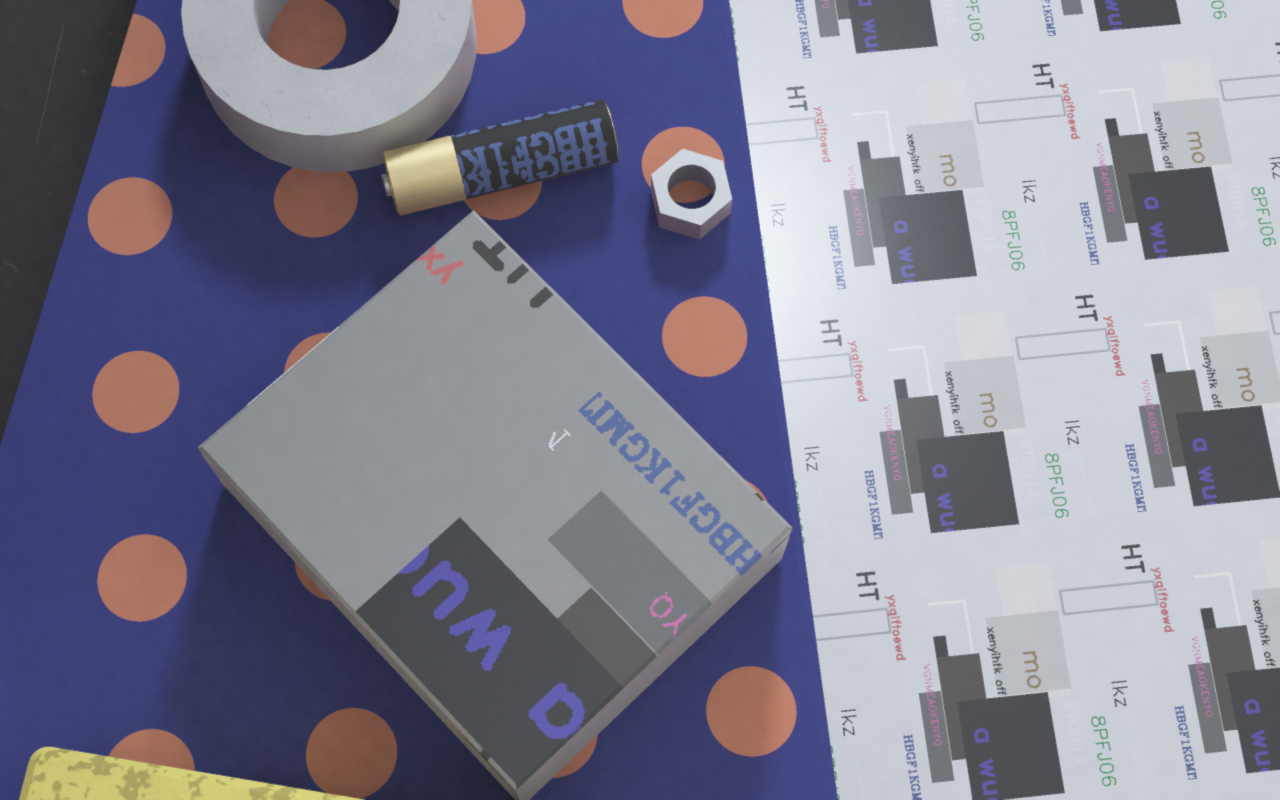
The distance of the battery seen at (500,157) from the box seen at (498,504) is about eight centimetres.
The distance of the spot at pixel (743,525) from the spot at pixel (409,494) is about seven centimetres.
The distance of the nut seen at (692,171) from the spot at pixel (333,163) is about eight centimetres.
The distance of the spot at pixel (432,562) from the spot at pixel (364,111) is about ten centimetres.
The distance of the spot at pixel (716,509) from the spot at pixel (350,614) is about seven centimetres.
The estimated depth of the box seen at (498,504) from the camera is forty centimetres.
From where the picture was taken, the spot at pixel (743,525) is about forty centimetres away.
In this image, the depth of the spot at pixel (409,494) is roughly forty centimetres.
